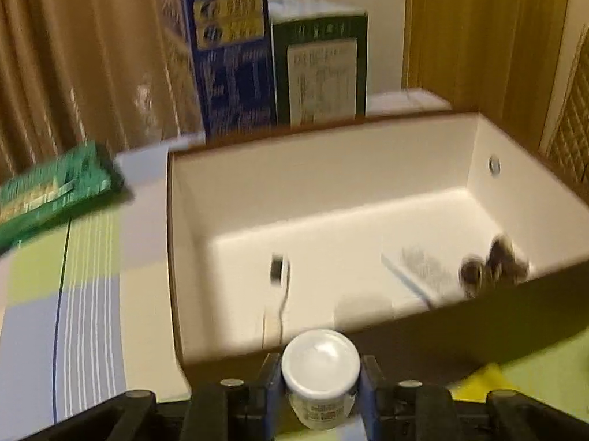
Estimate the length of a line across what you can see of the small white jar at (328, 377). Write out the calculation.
Actual size ≈ 2.2 cm
Endpoints: (287, 389), (360, 368)
Size in pixels = √((360 - 287)² + (389 - 368)²) = 76 px
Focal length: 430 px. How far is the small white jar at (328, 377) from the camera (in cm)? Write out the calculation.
Distance = focal length · actual size / size in pixels = 430 · 2.2 / 76 = 12.4 cm
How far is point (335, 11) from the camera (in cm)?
45.8
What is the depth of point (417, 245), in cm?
44.8
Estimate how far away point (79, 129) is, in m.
1.239
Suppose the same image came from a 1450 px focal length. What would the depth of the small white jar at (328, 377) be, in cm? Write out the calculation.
Distance = focal length · actual size / size in pixels = 1450 · 2.2 / 76 = 42.0 cm
